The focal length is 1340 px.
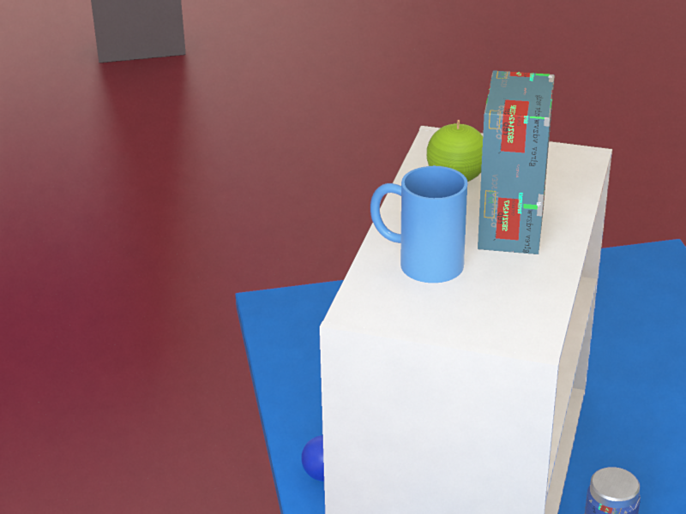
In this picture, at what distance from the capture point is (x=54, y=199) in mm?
3910

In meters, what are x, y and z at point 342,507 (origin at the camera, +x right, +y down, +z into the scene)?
(0.000, 0.270, 1.442)

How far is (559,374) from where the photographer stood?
5.031 ft

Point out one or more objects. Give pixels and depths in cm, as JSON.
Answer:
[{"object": "box", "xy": [514, 161], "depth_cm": 135.6}, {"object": "mug", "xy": [428, 223], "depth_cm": 133.3}]

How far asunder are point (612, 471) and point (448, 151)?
414 millimetres

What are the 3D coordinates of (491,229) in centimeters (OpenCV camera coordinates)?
(15.6, -2.9, 140.5)

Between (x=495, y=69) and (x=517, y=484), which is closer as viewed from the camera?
(x=517, y=484)

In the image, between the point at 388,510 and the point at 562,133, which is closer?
the point at 388,510

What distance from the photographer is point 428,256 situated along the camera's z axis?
1355 mm

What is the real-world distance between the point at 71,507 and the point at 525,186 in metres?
1.779

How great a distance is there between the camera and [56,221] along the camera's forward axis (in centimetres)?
380.8

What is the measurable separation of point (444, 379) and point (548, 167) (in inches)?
14.60

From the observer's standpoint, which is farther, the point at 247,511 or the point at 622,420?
the point at 247,511

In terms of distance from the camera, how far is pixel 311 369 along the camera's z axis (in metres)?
1.852

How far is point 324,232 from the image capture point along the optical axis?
3739mm

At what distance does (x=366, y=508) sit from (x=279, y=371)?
446 millimetres

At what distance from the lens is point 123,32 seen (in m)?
4.615

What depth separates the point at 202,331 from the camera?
336.8 centimetres
